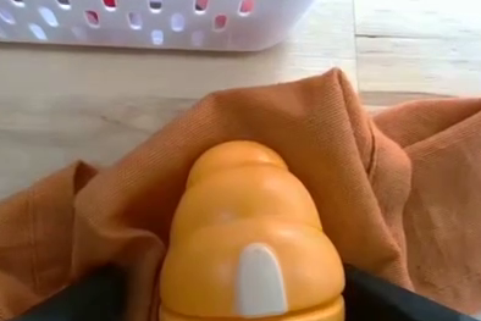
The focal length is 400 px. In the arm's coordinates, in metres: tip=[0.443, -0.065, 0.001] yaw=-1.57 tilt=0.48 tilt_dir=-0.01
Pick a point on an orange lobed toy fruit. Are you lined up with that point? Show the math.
Orange lobed toy fruit: at (249, 280)
Where the gripper would land: (232, 279)
Offset right in the picture ≈ 0.000 m
Offset up in the picture ≈ 0.002 m
Picture right, in the arm's axes = (cos(yaw), sin(yaw)) = (cos(-1.57), sin(-1.57)) = (0.001, -1.000)
Picture up, in the arm's axes = (-sin(yaw), cos(yaw)) = (1.000, 0.001)
Move = offset right × picture right + offset up × picture up = 0.000 × (0.001, -1.000) + 0.002 × (1.000, 0.001) = (0.002, 0.000) m
Goal = tip + move = (0.443, -0.065) + (0.002, 0.000) = (0.445, -0.065) m
Length of the move = √(0.002² + 0.000²) = 0.002 m
Lined up (within 0.02 m)? 0.002 < 0.02, so yes
